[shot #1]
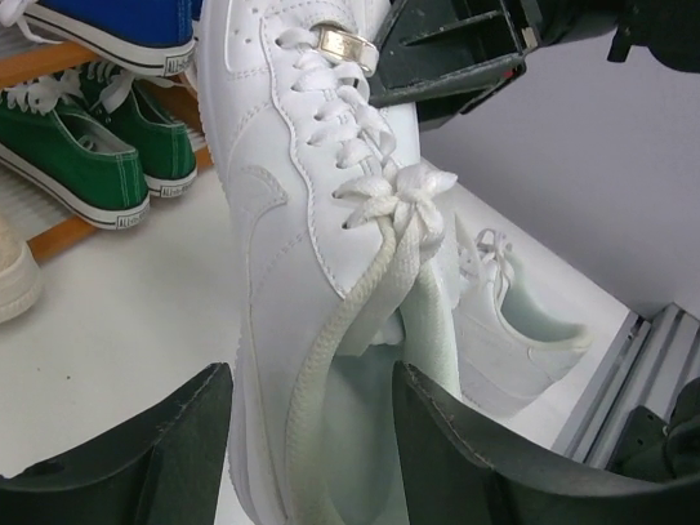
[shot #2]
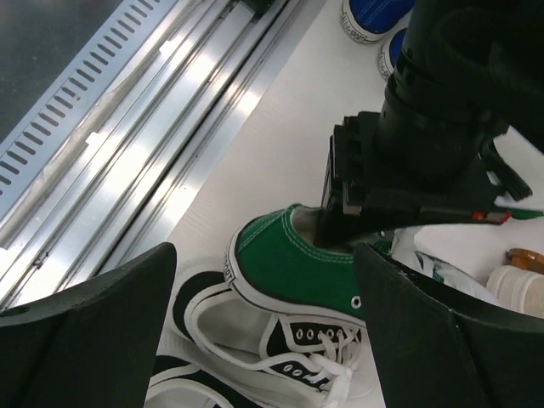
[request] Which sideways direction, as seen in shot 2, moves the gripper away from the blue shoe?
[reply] left
